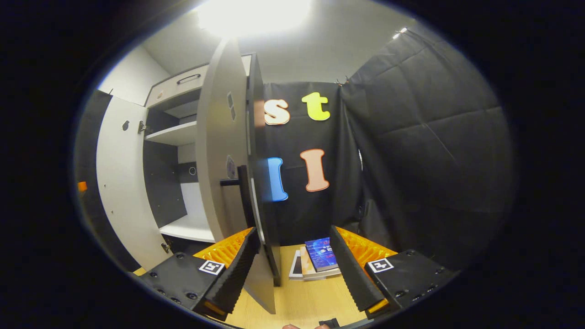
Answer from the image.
From the camera, how far is the spot at column 269, row 102? (in inches) Leave out the unit.
37.2
Camera-to-spot at column 188, row 180 range? (in inches) Leave out the unit.
25.2
For this image, determine the depth of the spot at column 347, row 137. (in inches) Leave out the unit.
39.4
Estimate the distance from the camera to the spot at column 406, row 190. (in inches) Leave out the unit.
21.8
Is the spot at column 222, row 99 or the spot at column 377, row 167 the nearer one?
spot at column 222, row 99
